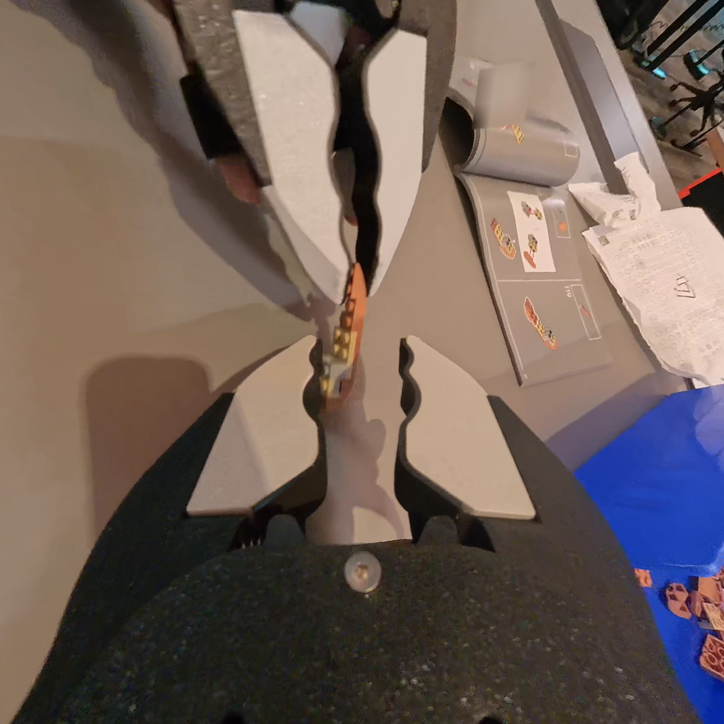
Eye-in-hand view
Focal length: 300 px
Operator: At what distance from the camera does point <26, 464> appear, in cm? Roughly is fine. Number only.
Robot: 12
Operator: Say the depth of point <361, 412>. Answer in cm. Roughly is fine. Number only.
Robot: 18
Operator: Guess how far point <129, 159> is from the lens. Answer in cm. Roughly is fine. Number only.
Robot: 16
Operator: Distance of point <647, 450> from the lens, in cm? Roughly is fine. Number only.
Robot: 21
Operator: I want to know how far point <461, 154> is from the camera. Answer in cm. Roughly is fine. Number only.
Robot: 28
